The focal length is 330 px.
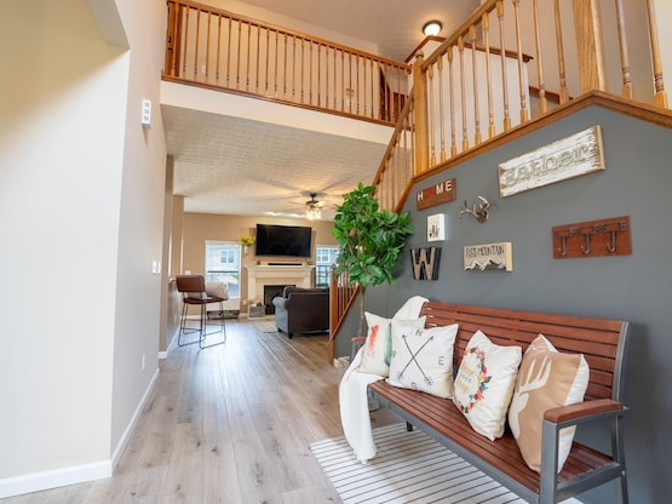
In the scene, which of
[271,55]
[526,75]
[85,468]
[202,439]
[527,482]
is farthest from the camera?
[271,55]

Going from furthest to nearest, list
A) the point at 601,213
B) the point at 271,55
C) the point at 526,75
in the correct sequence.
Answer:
the point at 271,55
the point at 526,75
the point at 601,213

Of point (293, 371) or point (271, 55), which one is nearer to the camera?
point (293, 371)

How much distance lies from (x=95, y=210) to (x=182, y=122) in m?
2.13

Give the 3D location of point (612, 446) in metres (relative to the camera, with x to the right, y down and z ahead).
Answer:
(1.04, 0.73, 1.22)

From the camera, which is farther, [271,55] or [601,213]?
[271,55]

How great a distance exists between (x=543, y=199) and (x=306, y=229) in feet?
25.8

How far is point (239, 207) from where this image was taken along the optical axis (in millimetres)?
7945

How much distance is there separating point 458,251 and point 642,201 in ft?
3.52

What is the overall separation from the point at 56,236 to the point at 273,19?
5320 millimetres

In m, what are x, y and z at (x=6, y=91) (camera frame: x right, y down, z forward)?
(-1.74, -0.85, 1.79)

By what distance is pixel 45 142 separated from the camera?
5.91 feet

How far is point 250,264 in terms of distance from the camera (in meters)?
8.89

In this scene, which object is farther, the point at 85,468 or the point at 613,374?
the point at 85,468

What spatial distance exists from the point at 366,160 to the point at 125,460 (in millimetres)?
4111

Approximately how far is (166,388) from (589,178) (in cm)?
368

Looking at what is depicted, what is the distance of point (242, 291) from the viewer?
8.79 meters

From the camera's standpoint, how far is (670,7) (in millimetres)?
1982

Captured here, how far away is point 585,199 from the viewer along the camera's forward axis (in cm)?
148

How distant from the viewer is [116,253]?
1869 millimetres

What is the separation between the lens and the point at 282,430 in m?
2.36

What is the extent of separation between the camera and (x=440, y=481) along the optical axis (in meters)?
1.79

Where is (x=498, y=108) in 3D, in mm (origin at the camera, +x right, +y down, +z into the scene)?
(1666, -1471, 3363)
